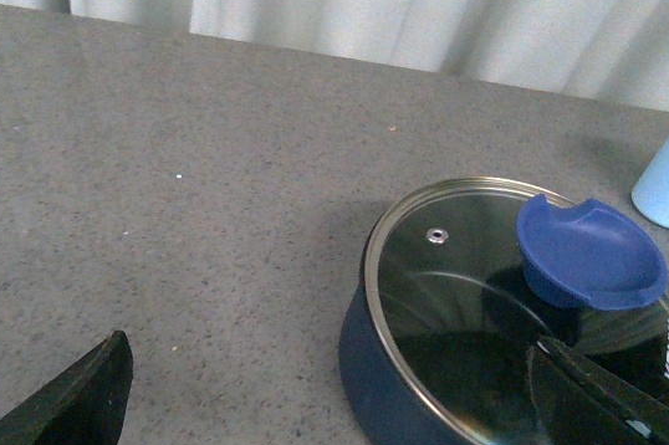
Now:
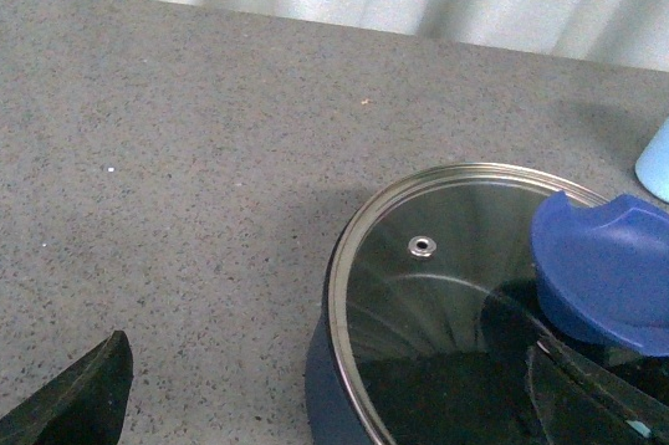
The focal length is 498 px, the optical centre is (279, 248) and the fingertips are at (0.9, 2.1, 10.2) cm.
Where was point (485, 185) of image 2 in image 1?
[489, 195]
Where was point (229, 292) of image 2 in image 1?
[276, 278]
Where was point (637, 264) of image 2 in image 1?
[599, 248]
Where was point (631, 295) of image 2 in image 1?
[591, 269]
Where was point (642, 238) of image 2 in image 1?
[603, 230]
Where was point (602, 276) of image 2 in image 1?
[572, 256]
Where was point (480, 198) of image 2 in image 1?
[484, 205]
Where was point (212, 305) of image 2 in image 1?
[262, 287]
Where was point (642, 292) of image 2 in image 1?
[600, 267]
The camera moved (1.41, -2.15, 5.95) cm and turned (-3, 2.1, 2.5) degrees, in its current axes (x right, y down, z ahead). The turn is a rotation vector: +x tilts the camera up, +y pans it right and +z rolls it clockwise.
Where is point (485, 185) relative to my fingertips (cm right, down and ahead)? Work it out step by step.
Match in image 1: (489, 195)
Lens distortion: small
Without the rotation = (489, 195) rotated by (3, -2.1, -2.5) degrees = (466, 161)
Disparity in y = 161 - 185 = -24 px
Pixels from centre = 161 - 248 = -87 px
Depth = (focal length * move down - pixels from centre * move ahead) / disparity = (498 * (-2.15) - (-87) * 5.95) / (-24) = (-1070.7 - (-517.65)) / (-24) = -553.05 / (-24) = 23.0 cm
Right of the camera = (x - centre x) * depth / focal length = (485 - 279) * 23.0 / 498 = 9.5 cm
Down from the camera = (y - centre y) * depth / focal length = (185 - 248) * 23.0 / 498 = -2.9 cm
From the fingertips = (right, down, depth) - fingertips = (9.5, -2.9, 23.0) - (0.9, 2.1, 10.2) = (8.6, -5.0, 12.8) cm
Would the fingertips close on that exact spot? no
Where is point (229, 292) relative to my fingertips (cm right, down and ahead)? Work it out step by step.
Match in image 1: (276, 278)
Lens distortion: small
Without the rotation = (276, 278) rotated by (3, -2.1, -2.5) degrees = (259, 252)
Disparity in y = 252 - 292 = -40 px
Pixels from centre = 252 - 248 = 4 px
Depth = (focal length * move down - pixels from centre * move ahead) / disparity = (498 * (-2.15) - 4 * 5.95) / (-40) = (-1070.7 - 23.8) / (-40) = -1094.5 / (-40) = 27.4 cm
Right of the camera = (x - centre x) * depth / focal length = (229 - 279) * 27.4 / 498 = -2.8 cm
Down from the camera = (y - centre y) * depth / focal length = (292 - 248) * 27.4 / 498 = 2.4 cm
From the fingertips = (right, down, depth) - fingertips = (-2.8, 2.4, 27.4) - (0.9, 2.1, 10.2) = (-3.7, 0.3, 17.2) cm
Would the fingertips close on that exact spot? no
